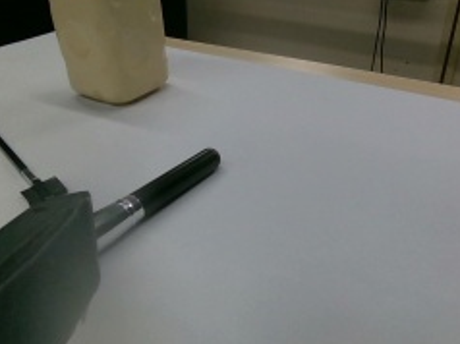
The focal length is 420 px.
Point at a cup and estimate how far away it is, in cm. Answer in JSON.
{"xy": [105, 2], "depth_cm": 35.2}
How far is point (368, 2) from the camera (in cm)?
141.7
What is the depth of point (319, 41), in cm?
155.9
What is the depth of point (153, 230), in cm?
25.4
